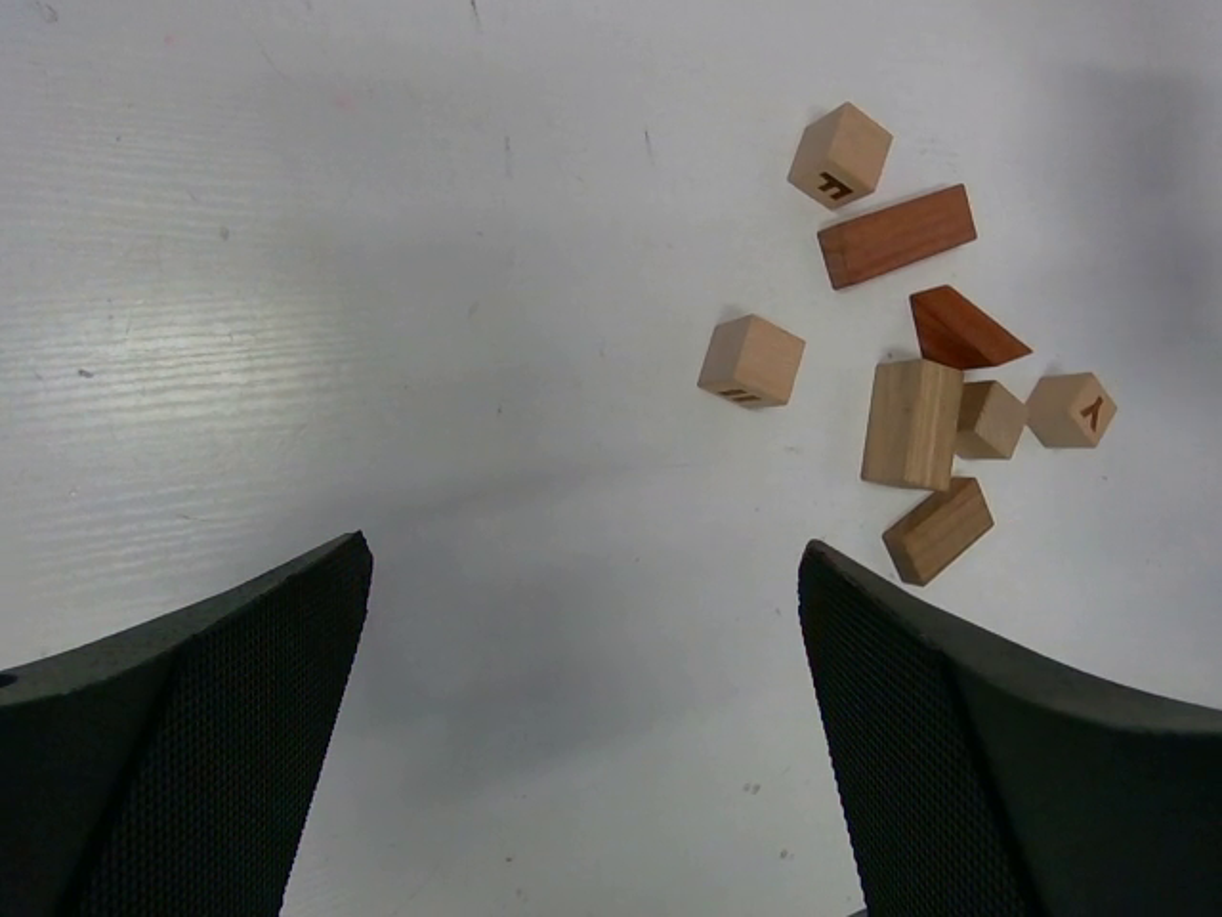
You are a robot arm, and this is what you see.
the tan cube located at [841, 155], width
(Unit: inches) About 1.6 in.
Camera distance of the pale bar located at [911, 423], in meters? About 0.350 m.
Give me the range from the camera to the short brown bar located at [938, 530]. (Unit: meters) About 0.376 m.
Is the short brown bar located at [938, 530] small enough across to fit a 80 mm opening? Yes.
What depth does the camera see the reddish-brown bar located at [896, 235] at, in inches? About 14.2 in.
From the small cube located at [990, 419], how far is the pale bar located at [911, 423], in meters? About 0.050 m.
